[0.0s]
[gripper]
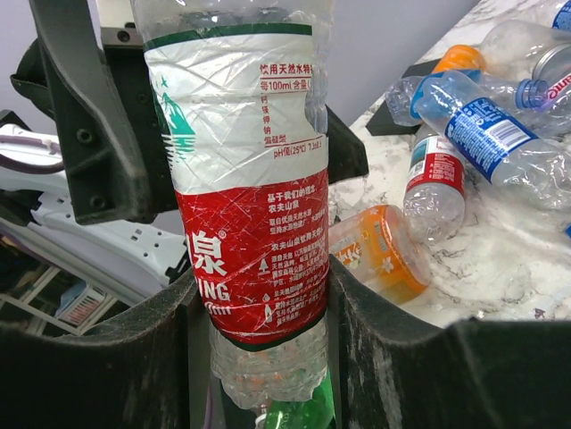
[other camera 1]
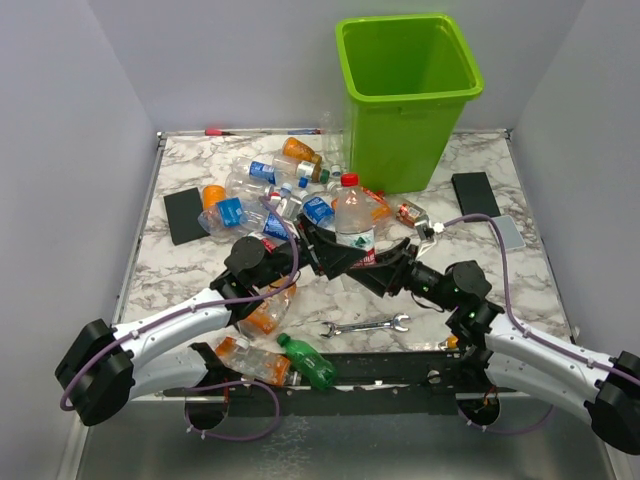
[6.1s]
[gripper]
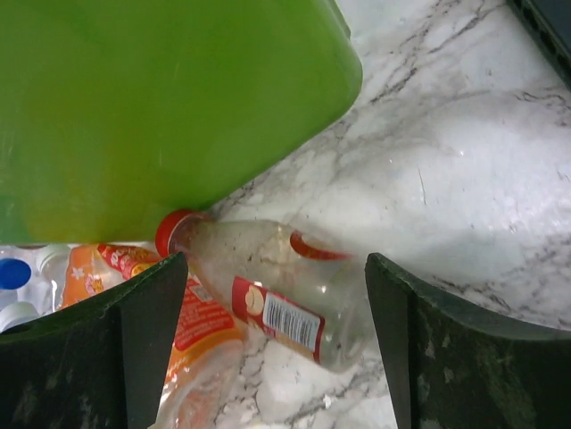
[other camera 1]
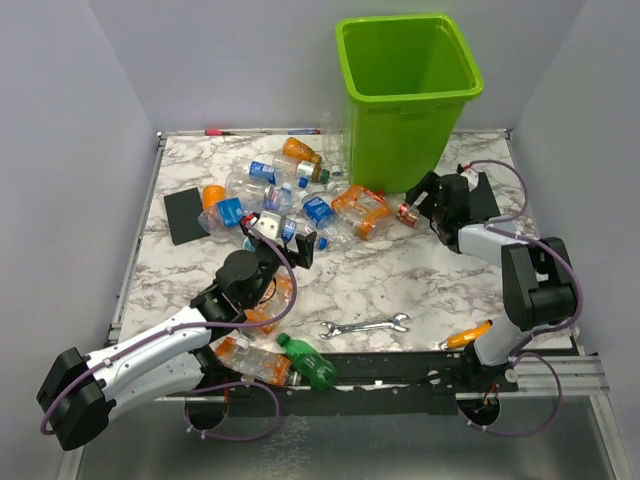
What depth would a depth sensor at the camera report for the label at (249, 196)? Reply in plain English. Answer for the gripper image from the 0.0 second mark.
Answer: 3.7 in from the camera.
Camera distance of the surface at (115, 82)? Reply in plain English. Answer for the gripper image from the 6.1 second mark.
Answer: Roughly 5.1 in.
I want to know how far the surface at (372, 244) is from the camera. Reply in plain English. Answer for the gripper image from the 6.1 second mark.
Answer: Maybe 8.0 in.
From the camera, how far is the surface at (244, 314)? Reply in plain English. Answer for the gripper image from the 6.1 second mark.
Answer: The depth is 7.2 in.
